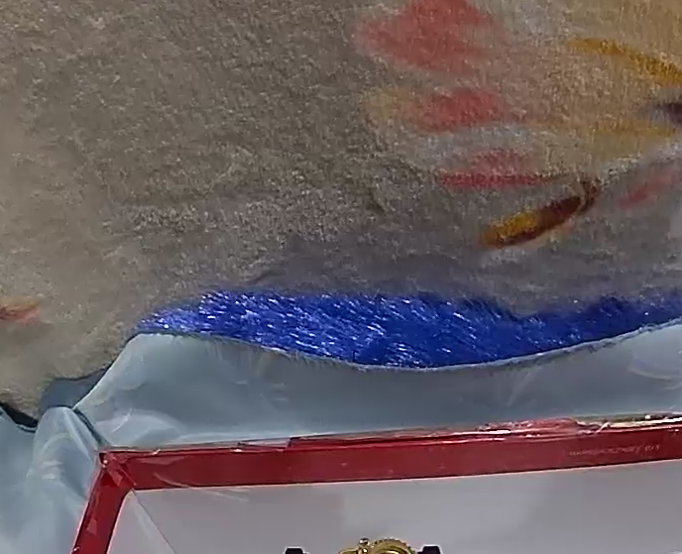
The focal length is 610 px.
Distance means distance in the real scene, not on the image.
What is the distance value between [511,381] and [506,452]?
0.063m

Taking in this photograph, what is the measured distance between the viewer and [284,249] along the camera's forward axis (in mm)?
277

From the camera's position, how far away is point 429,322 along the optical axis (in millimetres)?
283

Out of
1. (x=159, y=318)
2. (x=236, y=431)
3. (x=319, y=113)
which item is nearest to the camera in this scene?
(x=319, y=113)

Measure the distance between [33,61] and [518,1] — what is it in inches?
6.79

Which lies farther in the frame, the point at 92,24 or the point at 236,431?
the point at 236,431

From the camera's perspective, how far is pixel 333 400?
0.244 meters

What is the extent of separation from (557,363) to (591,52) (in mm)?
121

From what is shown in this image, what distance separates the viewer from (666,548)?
0.667 feet

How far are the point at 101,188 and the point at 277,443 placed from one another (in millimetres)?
139

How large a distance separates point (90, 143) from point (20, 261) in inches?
2.91

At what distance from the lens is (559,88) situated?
210 mm

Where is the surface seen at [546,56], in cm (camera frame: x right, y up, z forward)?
(7.1, 8.2, 20.2)

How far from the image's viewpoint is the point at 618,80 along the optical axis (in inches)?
8.07

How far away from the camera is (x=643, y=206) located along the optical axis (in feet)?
0.810

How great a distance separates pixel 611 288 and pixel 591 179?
0.072 metres

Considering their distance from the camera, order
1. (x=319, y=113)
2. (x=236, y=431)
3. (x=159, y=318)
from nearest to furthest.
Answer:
(x=319, y=113), (x=236, y=431), (x=159, y=318)

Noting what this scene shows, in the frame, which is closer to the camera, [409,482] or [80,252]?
[409,482]

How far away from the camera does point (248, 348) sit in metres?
0.253

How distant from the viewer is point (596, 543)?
0.200 metres

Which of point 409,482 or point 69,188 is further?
point 69,188

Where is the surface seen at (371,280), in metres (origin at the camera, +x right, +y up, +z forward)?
(0.014, -0.002, 0.285)

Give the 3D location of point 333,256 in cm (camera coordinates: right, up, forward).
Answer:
(-0.3, 1.0, 27.8)
